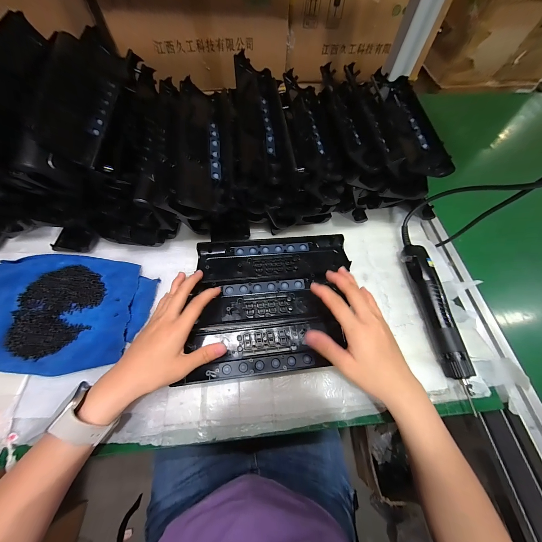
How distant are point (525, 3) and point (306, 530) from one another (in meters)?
1.55

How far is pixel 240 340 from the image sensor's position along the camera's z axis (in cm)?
32.2

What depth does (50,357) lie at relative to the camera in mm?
305

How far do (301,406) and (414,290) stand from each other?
0.800 feet

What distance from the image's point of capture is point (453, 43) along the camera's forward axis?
88.4cm

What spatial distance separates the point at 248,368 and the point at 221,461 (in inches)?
9.71

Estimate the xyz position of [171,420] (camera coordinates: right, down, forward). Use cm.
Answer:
(-12.4, 18.7, 28.6)

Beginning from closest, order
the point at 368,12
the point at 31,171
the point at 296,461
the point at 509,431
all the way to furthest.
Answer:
1. the point at 31,171
2. the point at 509,431
3. the point at 296,461
4. the point at 368,12

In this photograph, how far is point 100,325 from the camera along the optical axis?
1.075 feet

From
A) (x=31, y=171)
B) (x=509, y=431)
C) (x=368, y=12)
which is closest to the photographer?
(x=31, y=171)

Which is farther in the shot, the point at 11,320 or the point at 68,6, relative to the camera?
the point at 68,6

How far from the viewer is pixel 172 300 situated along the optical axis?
0.30 meters

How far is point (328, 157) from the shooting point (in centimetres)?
36.6

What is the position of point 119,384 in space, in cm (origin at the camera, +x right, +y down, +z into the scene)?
(-16.5, 12.3, 25.0)

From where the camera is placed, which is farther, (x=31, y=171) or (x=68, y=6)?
(x=68, y=6)

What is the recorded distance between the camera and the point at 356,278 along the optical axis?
1.244ft

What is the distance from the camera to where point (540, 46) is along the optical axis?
88.6cm

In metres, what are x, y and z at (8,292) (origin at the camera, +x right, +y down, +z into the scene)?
(-0.388, 0.032, 0.339)

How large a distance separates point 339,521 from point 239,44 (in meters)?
1.23

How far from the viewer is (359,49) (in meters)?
0.82

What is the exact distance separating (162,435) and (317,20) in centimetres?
114.8

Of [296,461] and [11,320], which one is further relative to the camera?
[296,461]

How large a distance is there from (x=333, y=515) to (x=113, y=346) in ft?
1.43
